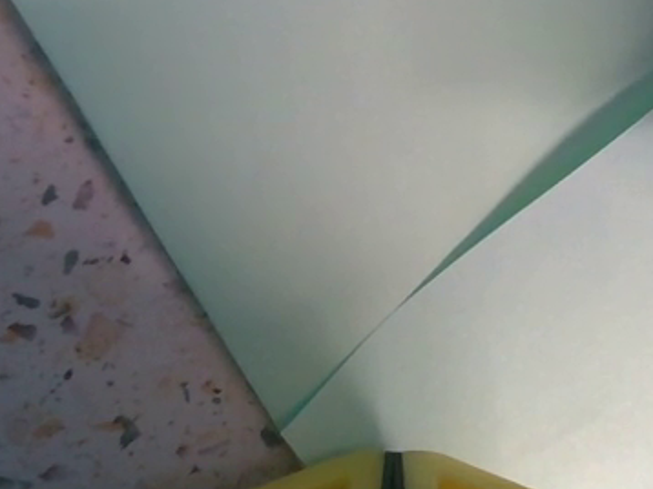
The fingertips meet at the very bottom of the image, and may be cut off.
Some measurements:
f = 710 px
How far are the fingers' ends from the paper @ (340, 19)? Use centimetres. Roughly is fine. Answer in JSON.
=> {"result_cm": 6}
